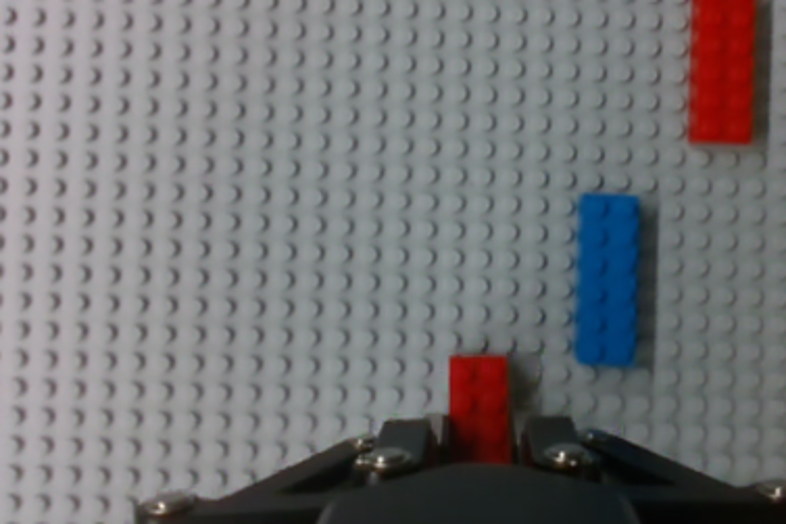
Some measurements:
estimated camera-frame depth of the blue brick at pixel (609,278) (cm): 26.1
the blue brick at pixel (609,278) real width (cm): 1.7
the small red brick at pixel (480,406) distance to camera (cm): 24.6
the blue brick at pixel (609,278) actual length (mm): 47
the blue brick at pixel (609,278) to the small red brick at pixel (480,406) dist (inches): 2.0
